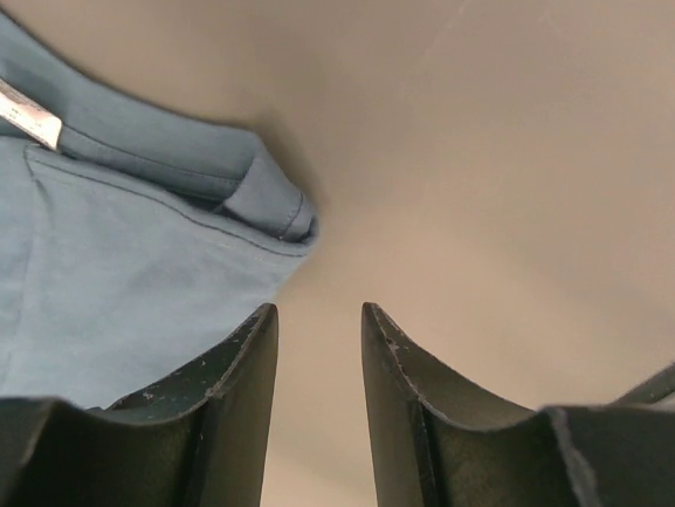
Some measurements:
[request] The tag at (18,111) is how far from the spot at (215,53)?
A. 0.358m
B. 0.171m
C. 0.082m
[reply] C.
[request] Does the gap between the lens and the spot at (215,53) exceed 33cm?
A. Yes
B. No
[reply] B.
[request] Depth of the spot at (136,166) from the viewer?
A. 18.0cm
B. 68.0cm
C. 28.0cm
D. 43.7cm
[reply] A.
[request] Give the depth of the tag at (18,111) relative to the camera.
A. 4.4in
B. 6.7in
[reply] B.
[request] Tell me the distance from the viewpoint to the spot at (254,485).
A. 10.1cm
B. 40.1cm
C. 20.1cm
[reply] A.
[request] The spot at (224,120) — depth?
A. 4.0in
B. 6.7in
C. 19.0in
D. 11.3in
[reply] B.
